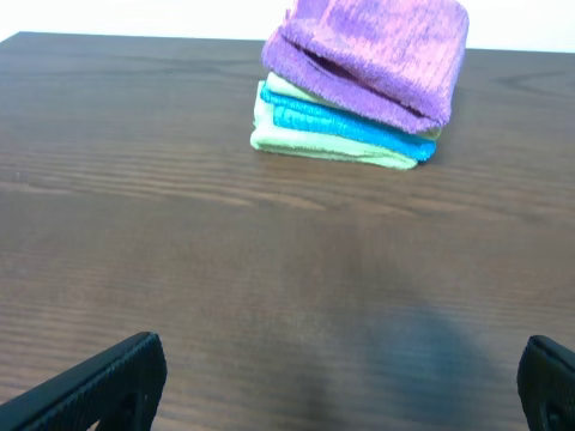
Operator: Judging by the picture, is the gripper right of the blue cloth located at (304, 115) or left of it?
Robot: right
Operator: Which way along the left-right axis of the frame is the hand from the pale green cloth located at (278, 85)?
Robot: right
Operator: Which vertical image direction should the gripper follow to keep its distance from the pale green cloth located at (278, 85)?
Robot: down
